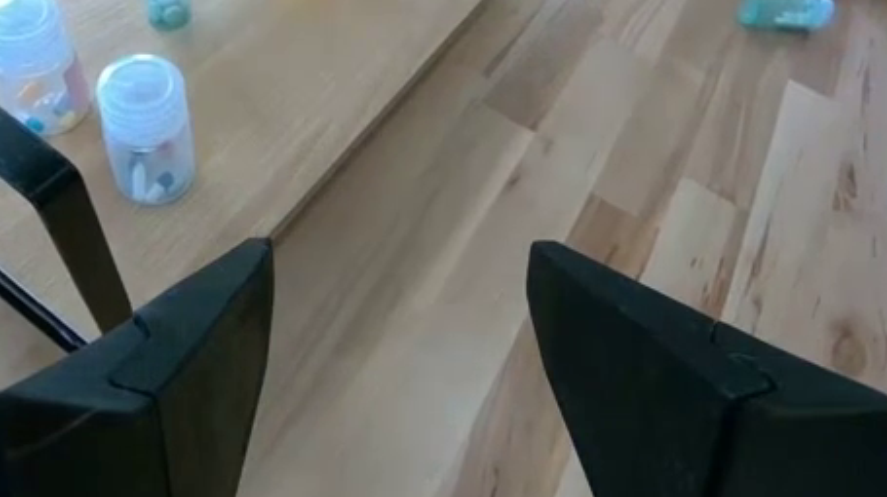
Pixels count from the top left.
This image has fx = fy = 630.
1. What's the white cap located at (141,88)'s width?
About 3.0 cm across.
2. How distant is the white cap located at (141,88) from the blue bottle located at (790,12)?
Just about 48.0 cm.
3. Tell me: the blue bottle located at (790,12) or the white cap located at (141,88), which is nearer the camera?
Going with the white cap.
